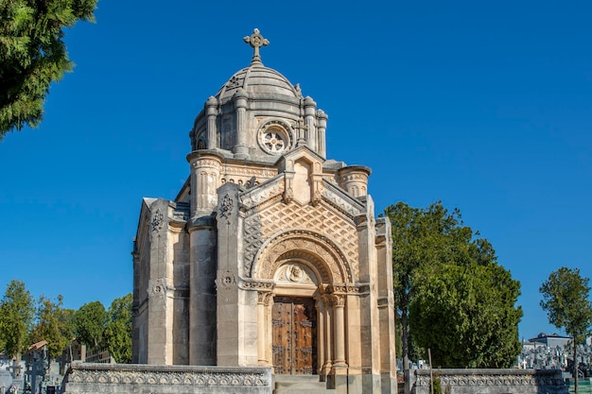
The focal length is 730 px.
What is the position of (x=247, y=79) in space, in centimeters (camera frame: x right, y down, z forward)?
(-219, -527, 3284)

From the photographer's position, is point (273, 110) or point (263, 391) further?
point (273, 110)

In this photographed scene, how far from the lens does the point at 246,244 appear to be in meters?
25.9

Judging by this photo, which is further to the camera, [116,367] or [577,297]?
[577,297]

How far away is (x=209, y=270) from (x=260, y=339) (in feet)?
10.1

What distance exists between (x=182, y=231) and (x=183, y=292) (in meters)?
2.28

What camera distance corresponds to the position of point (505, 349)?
36.2 metres

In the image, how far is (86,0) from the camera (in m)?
13.1

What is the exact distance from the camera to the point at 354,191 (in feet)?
101

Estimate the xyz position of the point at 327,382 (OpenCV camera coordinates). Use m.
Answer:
(1.12, 6.57, 25.92)

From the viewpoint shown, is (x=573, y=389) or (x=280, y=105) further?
(x=573, y=389)

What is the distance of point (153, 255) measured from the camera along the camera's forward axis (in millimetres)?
26703

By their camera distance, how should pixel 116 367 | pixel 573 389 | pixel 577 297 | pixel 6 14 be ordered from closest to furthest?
pixel 6 14, pixel 116 367, pixel 573 389, pixel 577 297

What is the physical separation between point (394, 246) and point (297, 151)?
741 inches

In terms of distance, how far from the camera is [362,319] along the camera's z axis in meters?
26.6

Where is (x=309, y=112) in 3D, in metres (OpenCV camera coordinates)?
(0.61, -3.77, 32.78)

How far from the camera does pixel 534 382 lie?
2578 centimetres

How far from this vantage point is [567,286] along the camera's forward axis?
52.8 metres

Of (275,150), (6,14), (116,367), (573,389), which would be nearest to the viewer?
(6,14)

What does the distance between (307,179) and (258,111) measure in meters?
5.84

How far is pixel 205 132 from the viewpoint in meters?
32.5

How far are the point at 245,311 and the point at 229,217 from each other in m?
3.31

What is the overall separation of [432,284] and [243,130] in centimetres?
1405
